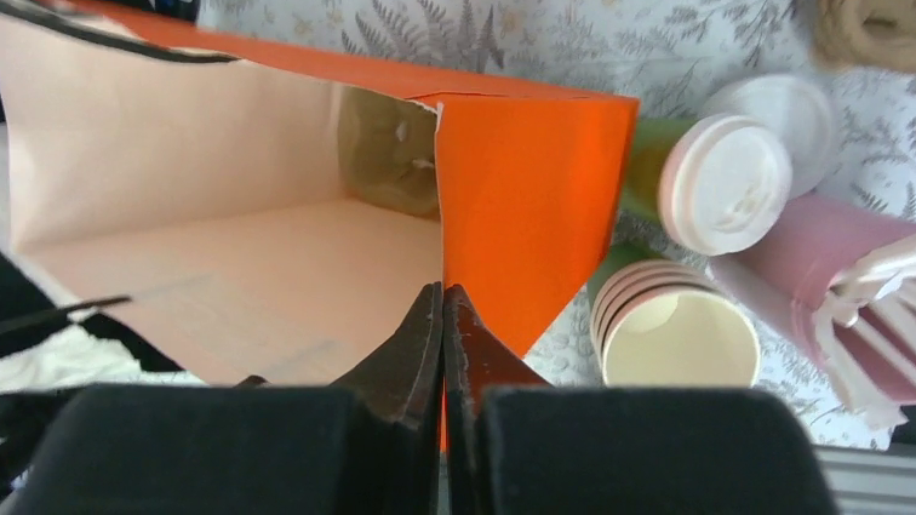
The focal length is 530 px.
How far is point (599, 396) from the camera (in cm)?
3.3
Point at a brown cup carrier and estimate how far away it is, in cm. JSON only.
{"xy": [886, 23], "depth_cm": 36.3}
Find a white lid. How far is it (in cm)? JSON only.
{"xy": [726, 176], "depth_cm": 30.0}
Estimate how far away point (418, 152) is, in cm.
39.5
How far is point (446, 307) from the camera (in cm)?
12.3
